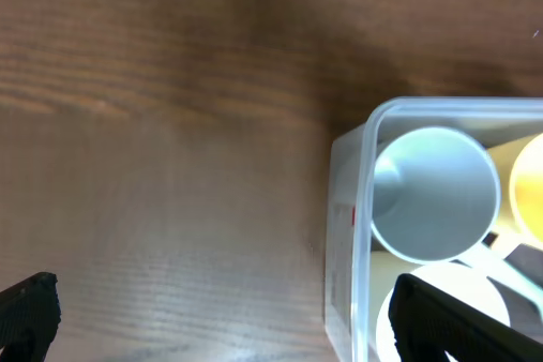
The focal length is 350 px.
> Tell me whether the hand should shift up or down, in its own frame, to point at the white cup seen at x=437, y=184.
Down.
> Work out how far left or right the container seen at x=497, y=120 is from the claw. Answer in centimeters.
Right: 15.2 centimeters.
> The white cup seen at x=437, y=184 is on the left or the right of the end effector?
Right.
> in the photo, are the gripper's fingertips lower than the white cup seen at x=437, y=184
Yes.
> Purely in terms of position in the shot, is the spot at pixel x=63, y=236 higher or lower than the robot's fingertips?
Higher.
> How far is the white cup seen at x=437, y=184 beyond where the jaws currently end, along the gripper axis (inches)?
Approx. 5.1 inches.
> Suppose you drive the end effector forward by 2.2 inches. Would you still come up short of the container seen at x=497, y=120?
Yes.
